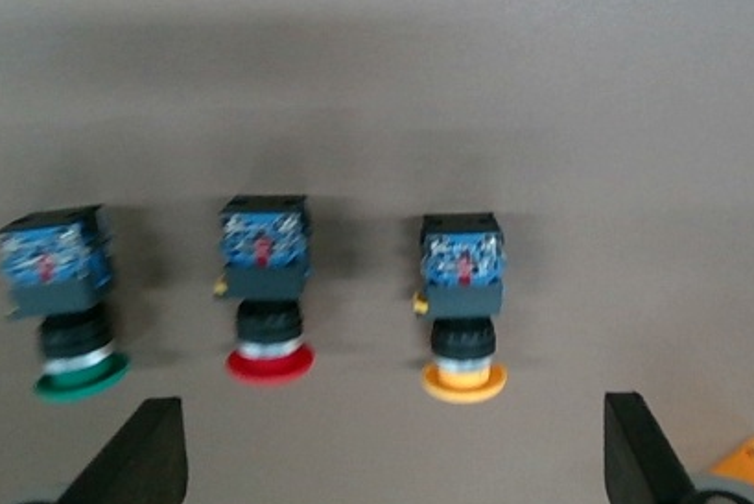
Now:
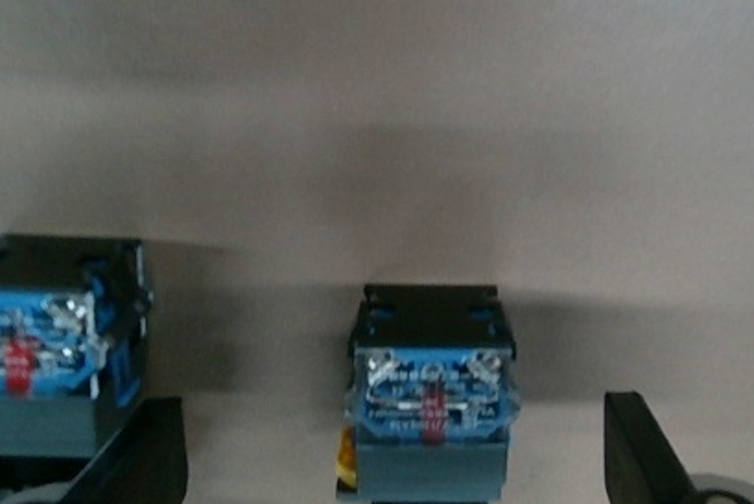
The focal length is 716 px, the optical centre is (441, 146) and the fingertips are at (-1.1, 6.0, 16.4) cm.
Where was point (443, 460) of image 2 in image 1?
[469, 292]
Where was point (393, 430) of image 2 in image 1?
[444, 278]
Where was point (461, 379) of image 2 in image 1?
[478, 249]
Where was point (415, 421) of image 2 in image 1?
[455, 273]
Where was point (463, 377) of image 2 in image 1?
[479, 249]
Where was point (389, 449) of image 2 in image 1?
[443, 288]
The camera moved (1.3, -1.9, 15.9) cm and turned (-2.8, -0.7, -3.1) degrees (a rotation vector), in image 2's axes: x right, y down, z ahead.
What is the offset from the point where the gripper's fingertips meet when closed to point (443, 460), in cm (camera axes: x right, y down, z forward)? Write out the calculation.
Match in image 1: (469, 292)
Lens distortion: small
Corrected for the turn = (469, 292) rotated by (2.8, 0.7, 3.1) degrees = (471, 257)
Disparity in y = 257 - 460 = -203 px
Pixels from centre = 257 - 146 = 111 px
Depth = (focal length · move down - pixels from centre · move ahead) / disparity = (716 · (-1.9) - 111 · 15.9) / (-203) = (-1360.4 - 1764.9) / (-203) = -3125.3 / (-203) = 15.4 cm
Right of the camera = (x - centre x) · depth / focal length = (443 - 441) · 15.4 / 716 = 0.0 cm
Down from the camera = (y - centre y) · depth / focal length = (460 - 146) · 15.4 / 716 = 6.8 cm
Offset = (right, down, depth) - fingertips = (0.0, 6.8, 15.4) - (-1.1, 6.0, 16.4) = (1.1, 0.8, -1.0) cm
Would the fingertips close on that exact spot? yes
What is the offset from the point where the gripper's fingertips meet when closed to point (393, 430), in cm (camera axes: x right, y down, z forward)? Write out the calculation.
Match in image 1: (444, 278)
Lens distortion: small
Corrected for the turn = (444, 278) rotated by (2.8, 0.7, 3.1) degrees = (447, 242)
Disparity in y = 242 - 430 = -188 px
Pixels from centre = 242 - 146 = 96 px
Depth = (focal length · move down - pixels from centre · move ahead) / disparity = (716 · (-1.9) - 96 · 15.9) / (-188) = (-1360.4 - 1526.4) / (-188) = -2886.8 / (-188) = 15.4 cm
Right of the camera = (x - centre x) · depth / focal length = (393 - 441) · 15.4 / 716 = -1.0 cm
Down from the camera = (y - centre y) · depth / focal length = (430 - 146) · 15.4 / 716 = 6.1 cm
Offset = (right, down, depth) - fingertips = (-1.0, 6.1, 15.4) - (-1.1, 6.0, 16.4) = (0.1, 0.1, -1.0) cm
Would the fingertips close on that exact spot? yes
